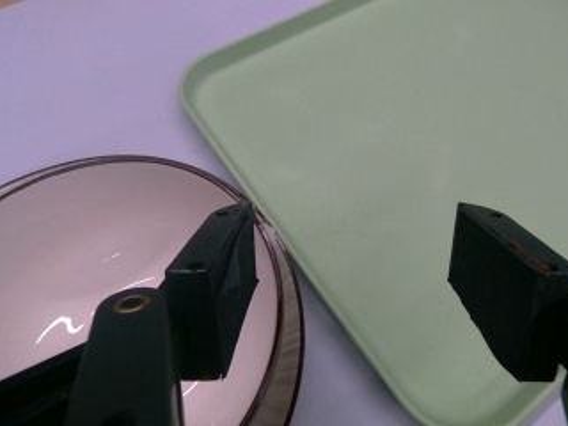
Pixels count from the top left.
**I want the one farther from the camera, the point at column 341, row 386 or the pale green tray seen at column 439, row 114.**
When the point at column 341, row 386 and the pale green tray seen at column 439, row 114 are compared by camera distance, the farther is the pale green tray seen at column 439, row 114.

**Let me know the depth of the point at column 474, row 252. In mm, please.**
The distance from the camera to the point at column 474, row 252 is 87 mm.

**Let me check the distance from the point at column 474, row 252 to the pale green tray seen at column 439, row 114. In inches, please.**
The point at column 474, row 252 and the pale green tray seen at column 439, row 114 are 6.9 in apart.

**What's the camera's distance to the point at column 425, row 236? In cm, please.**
Along the camera's viewing axis, the point at column 425, row 236 is 19.9 cm out.

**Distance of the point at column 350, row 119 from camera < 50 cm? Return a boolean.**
True

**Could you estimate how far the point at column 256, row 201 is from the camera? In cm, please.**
Along the camera's viewing axis, the point at column 256, row 201 is 21.0 cm out.

